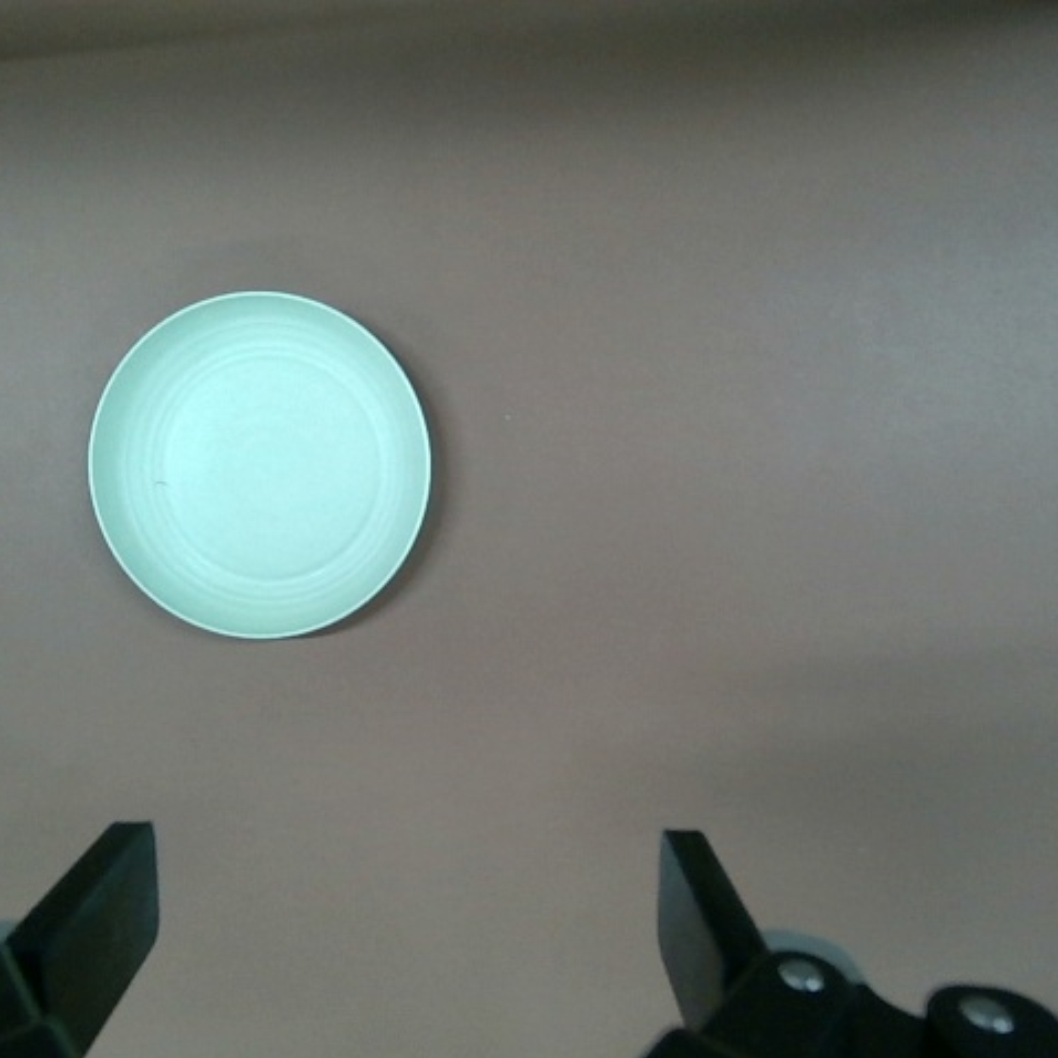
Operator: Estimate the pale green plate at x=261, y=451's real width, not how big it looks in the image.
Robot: Around 226 millimeters.
